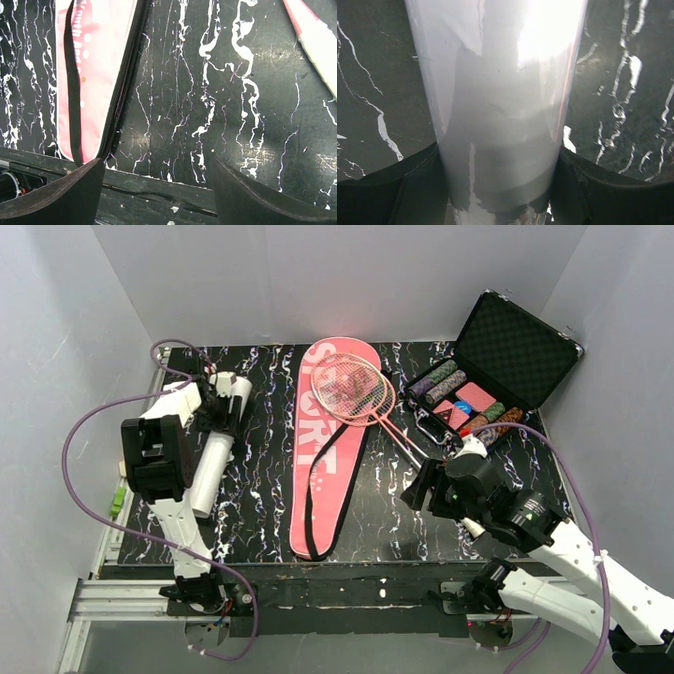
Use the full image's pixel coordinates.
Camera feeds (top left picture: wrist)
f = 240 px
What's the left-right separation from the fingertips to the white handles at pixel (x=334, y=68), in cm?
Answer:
16.5 cm right, more or less.
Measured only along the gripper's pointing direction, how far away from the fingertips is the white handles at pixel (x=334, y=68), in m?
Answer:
Still 0.107 m.
